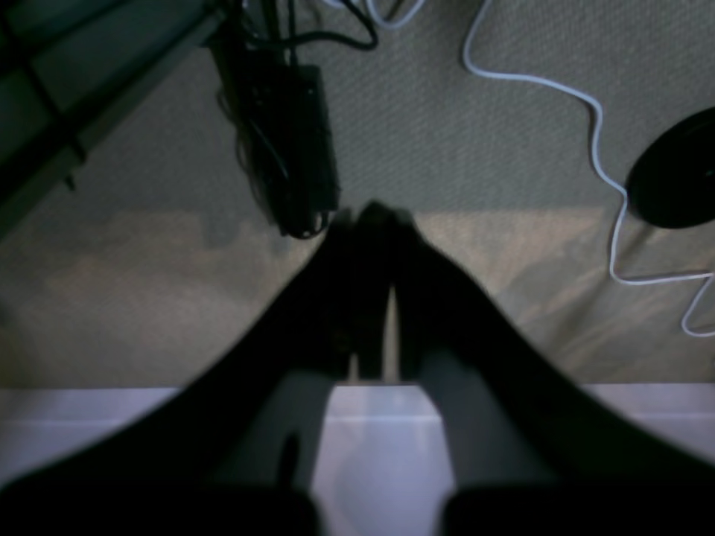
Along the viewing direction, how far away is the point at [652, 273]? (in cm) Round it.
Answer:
75 cm.
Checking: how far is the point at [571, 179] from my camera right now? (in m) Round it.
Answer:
0.62 m.
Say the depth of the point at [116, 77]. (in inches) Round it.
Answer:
7 in.
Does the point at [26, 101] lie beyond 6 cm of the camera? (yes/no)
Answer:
Yes.
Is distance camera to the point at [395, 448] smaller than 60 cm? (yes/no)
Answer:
No.
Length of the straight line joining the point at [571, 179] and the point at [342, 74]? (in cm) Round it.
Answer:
38 cm.
